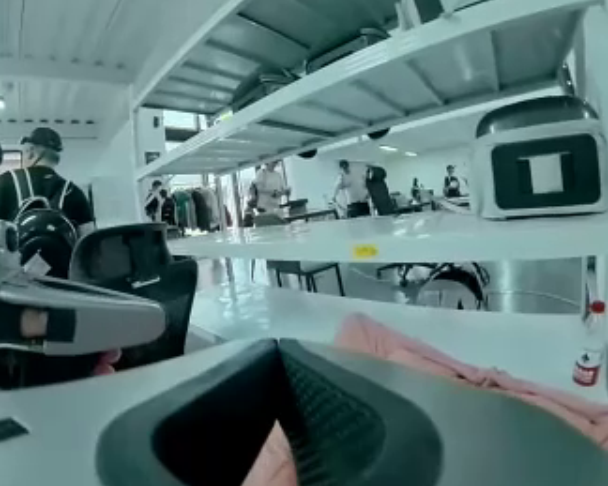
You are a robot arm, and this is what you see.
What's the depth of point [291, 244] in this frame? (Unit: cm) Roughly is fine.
That's 78 centimeters.
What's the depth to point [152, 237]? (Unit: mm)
Somewhere near 783 millimeters.
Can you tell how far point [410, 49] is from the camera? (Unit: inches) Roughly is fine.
Somewhere near 19 inches.
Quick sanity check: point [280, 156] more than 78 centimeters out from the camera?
Yep.
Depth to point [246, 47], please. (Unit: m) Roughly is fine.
Estimated at 1.04 meters.
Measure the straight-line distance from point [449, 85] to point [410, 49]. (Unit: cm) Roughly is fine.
Around 40 centimeters.
